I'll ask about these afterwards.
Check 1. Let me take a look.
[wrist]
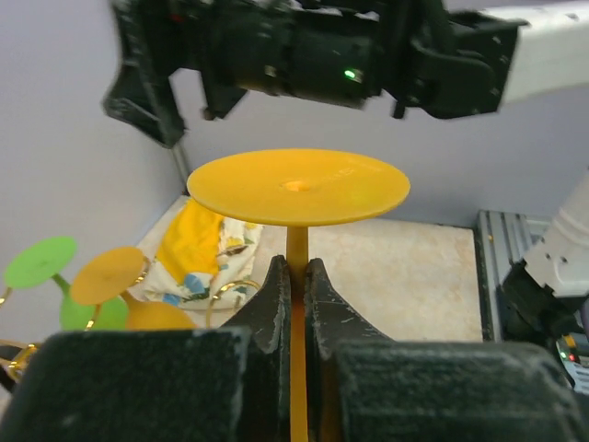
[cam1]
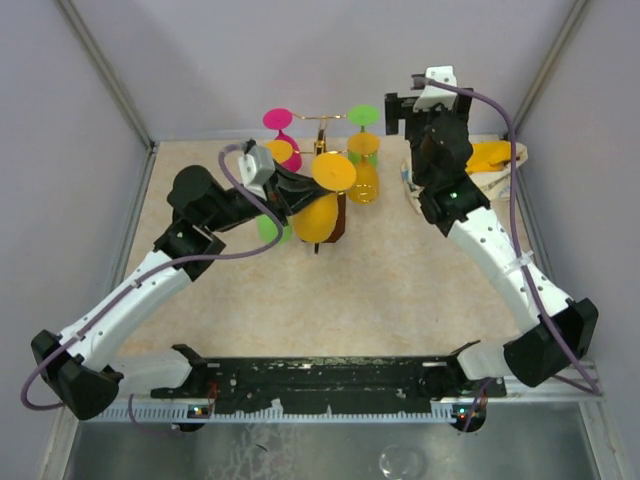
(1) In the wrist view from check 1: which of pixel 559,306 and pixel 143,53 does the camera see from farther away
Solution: pixel 559,306
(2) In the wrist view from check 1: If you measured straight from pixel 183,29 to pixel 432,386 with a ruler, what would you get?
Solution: 25.5 cm
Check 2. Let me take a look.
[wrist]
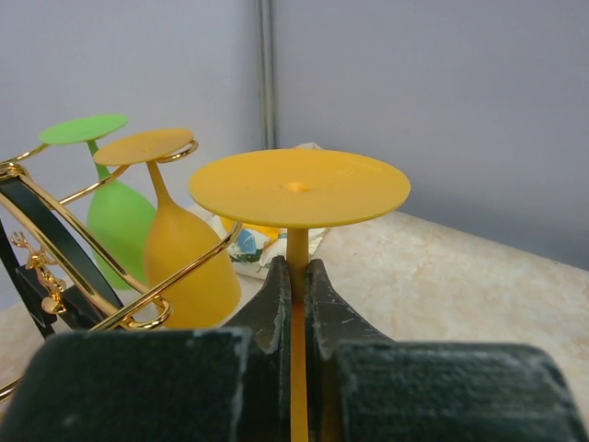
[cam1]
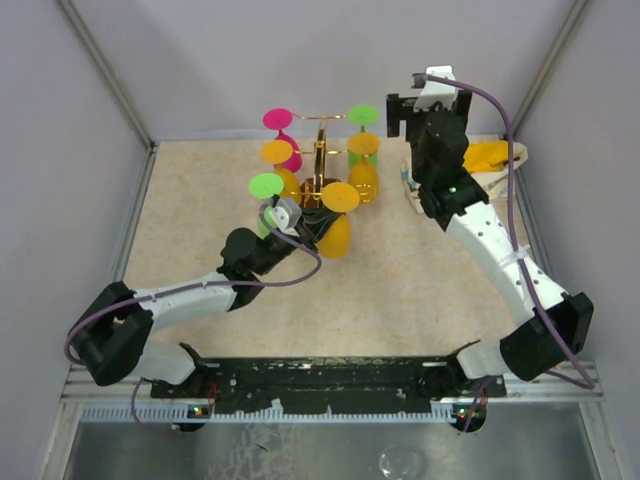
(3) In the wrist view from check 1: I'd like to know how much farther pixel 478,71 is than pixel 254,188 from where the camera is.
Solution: 9.9 cm
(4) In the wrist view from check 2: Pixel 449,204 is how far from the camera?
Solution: 71.1 cm
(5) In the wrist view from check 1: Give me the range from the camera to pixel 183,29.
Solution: 22.8 cm
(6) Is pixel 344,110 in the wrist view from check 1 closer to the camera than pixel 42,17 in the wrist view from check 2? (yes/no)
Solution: no
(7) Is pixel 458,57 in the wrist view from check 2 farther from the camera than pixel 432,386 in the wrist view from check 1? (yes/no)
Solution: yes
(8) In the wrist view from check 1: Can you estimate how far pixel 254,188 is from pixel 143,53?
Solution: 15.5 cm
